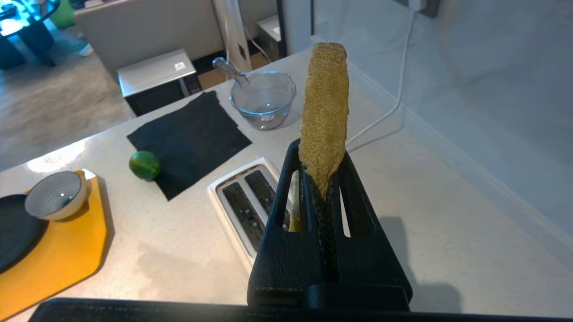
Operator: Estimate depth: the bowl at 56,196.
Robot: Judging by eye, the bowl at 56,196 is 66.1 centimeters from the camera.
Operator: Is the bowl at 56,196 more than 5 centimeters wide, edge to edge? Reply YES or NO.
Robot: YES
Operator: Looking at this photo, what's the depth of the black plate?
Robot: The black plate sits 63.0 centimeters from the camera.
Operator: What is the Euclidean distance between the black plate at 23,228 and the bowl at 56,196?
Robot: The vector from the black plate at 23,228 to the bowl at 56,196 has a length of 8.9 centimeters.
